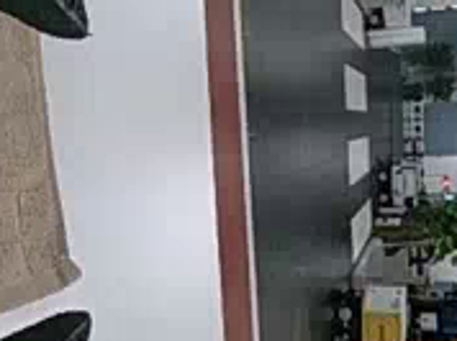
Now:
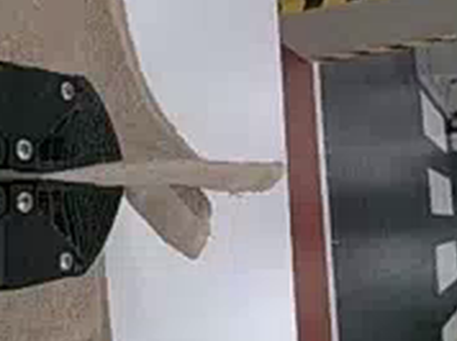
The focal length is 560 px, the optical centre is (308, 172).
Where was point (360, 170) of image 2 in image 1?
[278, 63]
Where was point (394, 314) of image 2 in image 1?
[306, 204]
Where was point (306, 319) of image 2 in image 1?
[222, 208]
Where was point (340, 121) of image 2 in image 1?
[258, 13]
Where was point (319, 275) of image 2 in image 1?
[235, 166]
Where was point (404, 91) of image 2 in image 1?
out of view
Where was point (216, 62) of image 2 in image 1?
out of view
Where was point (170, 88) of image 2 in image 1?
out of view
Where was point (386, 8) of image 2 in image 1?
out of view
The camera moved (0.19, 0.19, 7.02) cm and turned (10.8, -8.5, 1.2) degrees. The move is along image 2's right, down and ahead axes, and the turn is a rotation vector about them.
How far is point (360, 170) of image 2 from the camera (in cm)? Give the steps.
Same point in image 1: (278, 63)
Lens distortion: small
With the camera's turn undone = (278, 63) rotated by (-10.8, 8.5, -1.2) degrees = (360, 170)
Shift in x = 360 − 360 = 0 px, too small to triangulate
Estimated depth ≈ 403.0 cm
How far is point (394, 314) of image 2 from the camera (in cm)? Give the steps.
Same point in image 1: (306, 204)
Lens distortion: small
With the camera's turn undone = (306, 204) rotated by (-10.8, 8.5, -1.2) degrees = (393, 313)
Shift in x = 393 − 394 = -1 px, too small to triangulate
Estimated depth ≈ 449.5 cm
